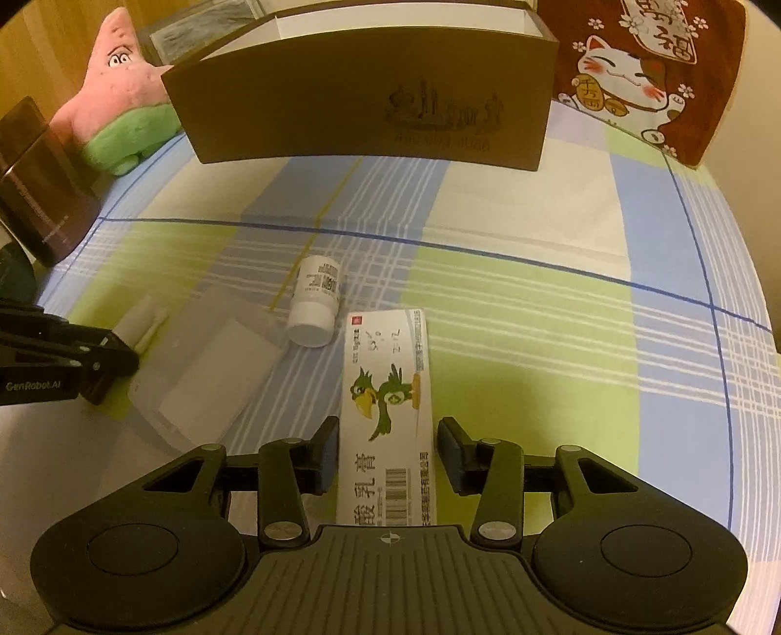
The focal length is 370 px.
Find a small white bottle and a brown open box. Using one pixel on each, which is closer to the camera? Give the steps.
Small white bottle: pixel (316, 305), depth ≈ 19.0 cm
Brown open box: pixel (361, 98), depth ≈ 24.2 cm
Depths: 19.0 < 24.2
Closer: small white bottle
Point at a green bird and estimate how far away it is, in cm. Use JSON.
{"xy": [385, 391], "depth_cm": 14.1}
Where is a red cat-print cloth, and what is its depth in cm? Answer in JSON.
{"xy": [644, 73], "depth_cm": 23.4}
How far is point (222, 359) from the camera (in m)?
0.206
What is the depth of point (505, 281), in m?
0.216
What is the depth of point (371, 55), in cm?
20.6
